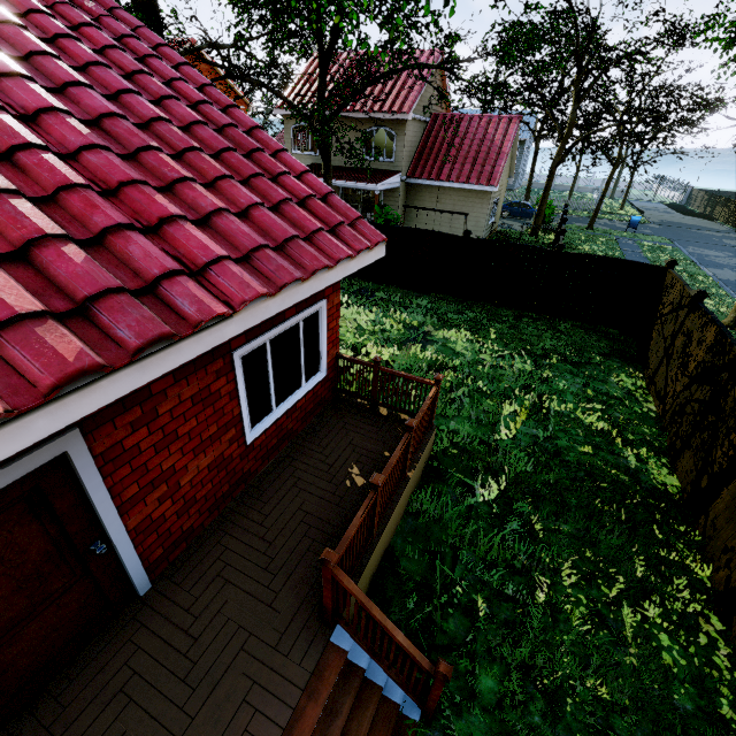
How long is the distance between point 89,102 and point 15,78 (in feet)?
1.75

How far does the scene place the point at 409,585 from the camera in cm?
485

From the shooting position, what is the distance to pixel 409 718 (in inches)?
145

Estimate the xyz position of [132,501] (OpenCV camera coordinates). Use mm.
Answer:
(-2242, 1277, 3508)

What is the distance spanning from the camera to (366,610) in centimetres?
325

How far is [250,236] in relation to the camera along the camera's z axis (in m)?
3.69

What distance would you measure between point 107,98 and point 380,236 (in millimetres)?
3494

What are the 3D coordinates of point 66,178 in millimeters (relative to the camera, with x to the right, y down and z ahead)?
(-2365, -1482, 2883)

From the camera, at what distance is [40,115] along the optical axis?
3256 millimetres

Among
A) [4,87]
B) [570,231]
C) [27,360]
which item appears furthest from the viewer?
[570,231]

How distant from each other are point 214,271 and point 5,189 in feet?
4.62

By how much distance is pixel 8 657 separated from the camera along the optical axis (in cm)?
290

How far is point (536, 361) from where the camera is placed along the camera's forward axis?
33.4 feet

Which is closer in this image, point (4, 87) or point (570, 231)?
point (4, 87)

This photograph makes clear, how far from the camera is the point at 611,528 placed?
5848mm

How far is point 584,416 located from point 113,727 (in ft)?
29.1

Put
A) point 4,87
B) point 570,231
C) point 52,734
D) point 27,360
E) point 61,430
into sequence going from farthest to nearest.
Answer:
point 570,231 → point 4,87 → point 52,734 → point 61,430 → point 27,360

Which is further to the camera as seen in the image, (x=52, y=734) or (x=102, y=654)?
(x=102, y=654)

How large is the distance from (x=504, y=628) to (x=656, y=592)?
7.28 ft

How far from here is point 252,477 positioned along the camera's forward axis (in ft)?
17.3

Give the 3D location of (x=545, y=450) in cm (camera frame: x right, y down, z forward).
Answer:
(351, 163, 727)

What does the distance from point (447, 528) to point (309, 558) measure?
2.36 m

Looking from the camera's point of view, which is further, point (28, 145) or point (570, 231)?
point (570, 231)
